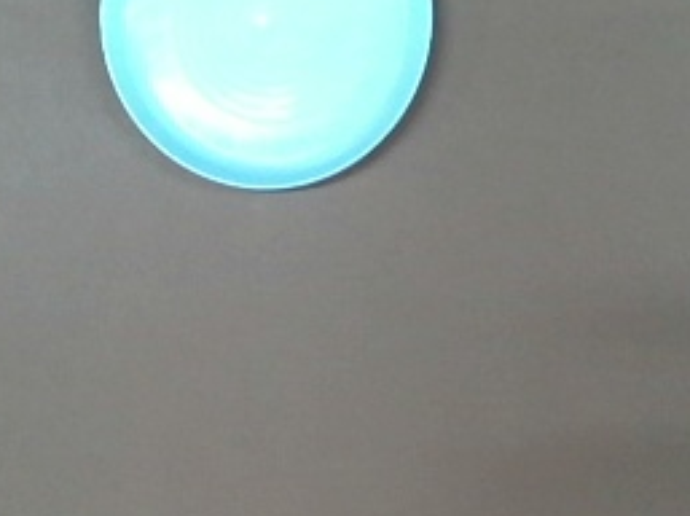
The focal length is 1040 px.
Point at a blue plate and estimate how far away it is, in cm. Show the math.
Pixel: (267, 14)
Endpoints: (97, 16), (433, 16)
Size in pixels = 433 - 97 = 336 px
Real size ~ 18.7 cm
Depth = focal length * real size / size in pixels = 1040 * 18.7 / 336 = 57.9 cm
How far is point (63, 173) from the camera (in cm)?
61.1
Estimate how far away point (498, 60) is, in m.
0.587
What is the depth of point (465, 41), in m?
0.587
